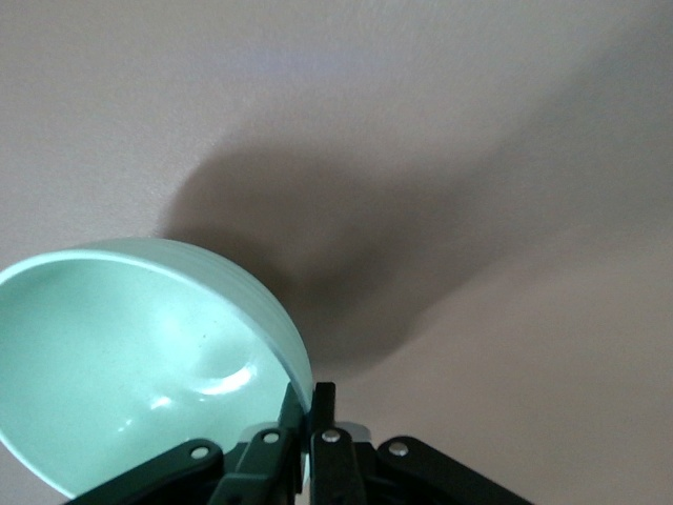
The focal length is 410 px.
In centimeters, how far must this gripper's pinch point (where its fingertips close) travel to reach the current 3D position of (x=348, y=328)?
5.5

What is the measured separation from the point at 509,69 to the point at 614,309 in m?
0.124

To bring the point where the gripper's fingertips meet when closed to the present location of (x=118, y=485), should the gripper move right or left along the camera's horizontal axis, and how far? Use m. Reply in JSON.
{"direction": "left", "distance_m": 0.042}

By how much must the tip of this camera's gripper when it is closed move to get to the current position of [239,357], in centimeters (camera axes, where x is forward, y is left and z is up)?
(2.9, 3.6, 1.1)

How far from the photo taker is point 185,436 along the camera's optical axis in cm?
18.7

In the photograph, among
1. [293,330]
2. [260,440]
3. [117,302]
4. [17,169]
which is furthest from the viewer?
[17,169]

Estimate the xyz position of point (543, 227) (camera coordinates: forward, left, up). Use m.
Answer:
(0.182, -0.092, 0.012)

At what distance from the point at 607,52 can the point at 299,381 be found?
0.166 m

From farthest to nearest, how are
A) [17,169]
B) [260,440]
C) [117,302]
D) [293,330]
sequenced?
[17,169] → [117,302] → [293,330] → [260,440]

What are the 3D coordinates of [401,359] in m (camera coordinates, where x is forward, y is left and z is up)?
(0.217, -0.033, -0.056)

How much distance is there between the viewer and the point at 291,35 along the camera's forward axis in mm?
162

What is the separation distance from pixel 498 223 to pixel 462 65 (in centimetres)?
6.9

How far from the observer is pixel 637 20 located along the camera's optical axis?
148mm

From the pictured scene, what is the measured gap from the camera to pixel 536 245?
18.5 cm

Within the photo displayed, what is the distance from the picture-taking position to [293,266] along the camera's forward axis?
201 millimetres

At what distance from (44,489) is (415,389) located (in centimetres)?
25.7

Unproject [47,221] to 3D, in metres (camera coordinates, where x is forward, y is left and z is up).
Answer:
(0.206, 0.149, 0.017)

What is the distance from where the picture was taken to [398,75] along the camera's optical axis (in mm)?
163

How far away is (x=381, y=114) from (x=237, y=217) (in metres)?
0.082

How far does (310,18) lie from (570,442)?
0.254 meters

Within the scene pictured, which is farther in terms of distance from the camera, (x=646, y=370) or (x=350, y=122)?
(x=646, y=370)

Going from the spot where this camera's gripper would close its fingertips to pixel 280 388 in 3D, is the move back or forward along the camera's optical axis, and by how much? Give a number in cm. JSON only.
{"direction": "forward", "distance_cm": 2.0}

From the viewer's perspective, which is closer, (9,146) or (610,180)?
(610,180)

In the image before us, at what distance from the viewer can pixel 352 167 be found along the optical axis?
18.0cm

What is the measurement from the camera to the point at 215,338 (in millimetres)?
189

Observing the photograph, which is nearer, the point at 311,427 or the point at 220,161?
the point at 311,427

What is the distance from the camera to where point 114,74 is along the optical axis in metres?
0.174
